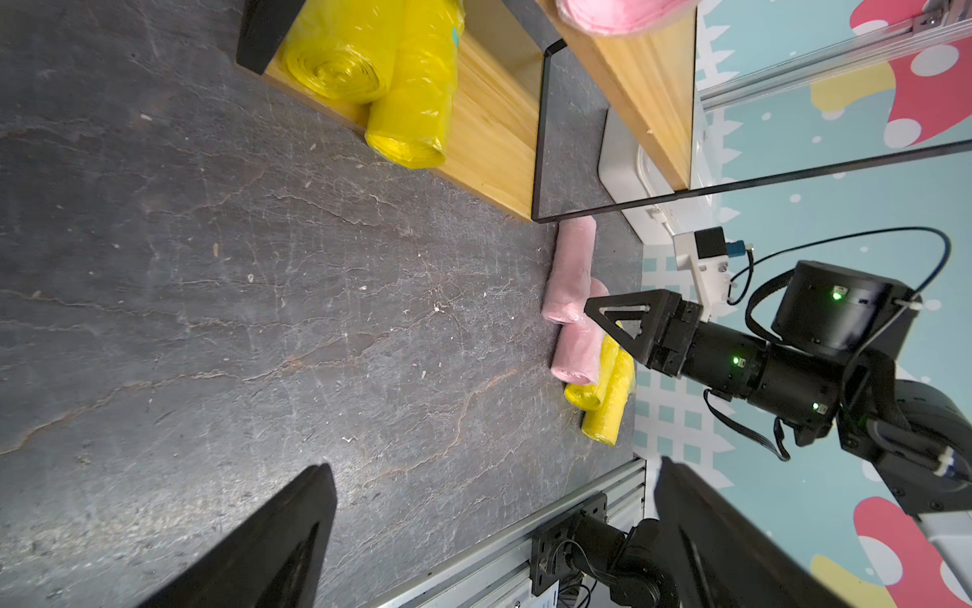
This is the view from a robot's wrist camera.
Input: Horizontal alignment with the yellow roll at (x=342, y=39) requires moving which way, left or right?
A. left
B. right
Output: A
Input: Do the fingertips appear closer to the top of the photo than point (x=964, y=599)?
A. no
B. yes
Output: B
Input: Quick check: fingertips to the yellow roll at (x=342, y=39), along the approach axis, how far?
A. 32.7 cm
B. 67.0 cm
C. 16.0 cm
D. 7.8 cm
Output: C
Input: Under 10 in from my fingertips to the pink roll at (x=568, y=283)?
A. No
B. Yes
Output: A
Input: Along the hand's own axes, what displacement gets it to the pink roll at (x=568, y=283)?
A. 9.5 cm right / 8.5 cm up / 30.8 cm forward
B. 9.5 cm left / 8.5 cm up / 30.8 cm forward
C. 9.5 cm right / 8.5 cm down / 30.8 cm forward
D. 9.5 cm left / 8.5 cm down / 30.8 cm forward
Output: C
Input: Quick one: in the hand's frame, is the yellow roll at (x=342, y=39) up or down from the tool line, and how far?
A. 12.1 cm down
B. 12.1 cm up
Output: B
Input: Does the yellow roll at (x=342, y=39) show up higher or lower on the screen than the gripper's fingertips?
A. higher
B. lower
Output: A
